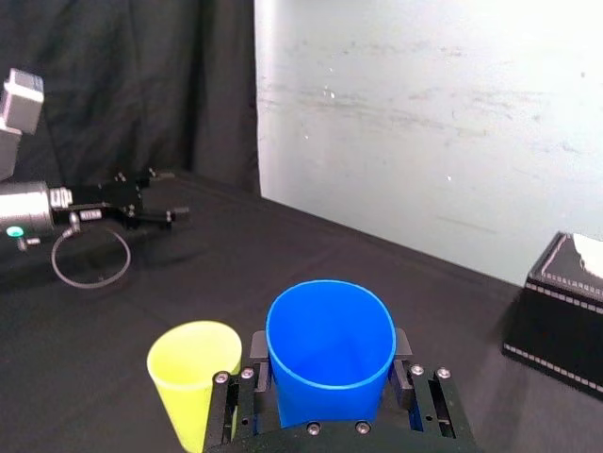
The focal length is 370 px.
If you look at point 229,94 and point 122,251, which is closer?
point 122,251

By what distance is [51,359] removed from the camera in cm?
35.6

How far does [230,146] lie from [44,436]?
2.628ft

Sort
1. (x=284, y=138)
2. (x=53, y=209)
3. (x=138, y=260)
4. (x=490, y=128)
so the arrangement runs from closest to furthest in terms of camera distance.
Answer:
(x=53, y=209) < (x=138, y=260) < (x=490, y=128) < (x=284, y=138)

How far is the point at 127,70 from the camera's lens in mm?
791

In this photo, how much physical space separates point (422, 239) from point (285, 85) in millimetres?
535

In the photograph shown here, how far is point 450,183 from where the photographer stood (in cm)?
76.2

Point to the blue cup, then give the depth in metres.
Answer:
(329, 369), 0.203 metres

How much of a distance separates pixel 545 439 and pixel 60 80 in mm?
915

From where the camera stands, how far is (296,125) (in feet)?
3.295

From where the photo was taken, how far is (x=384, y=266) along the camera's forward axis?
1.720 feet

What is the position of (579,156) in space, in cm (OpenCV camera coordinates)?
(44.9, -12.5, 60.1)

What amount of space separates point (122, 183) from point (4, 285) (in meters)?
0.198

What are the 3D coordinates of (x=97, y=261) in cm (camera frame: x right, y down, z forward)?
(-29.4, 4.2, 52.1)

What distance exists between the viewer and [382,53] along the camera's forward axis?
0.776 metres

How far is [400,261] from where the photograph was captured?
1.757 feet

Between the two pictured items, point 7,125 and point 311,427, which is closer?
point 311,427

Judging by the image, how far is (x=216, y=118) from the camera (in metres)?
0.961
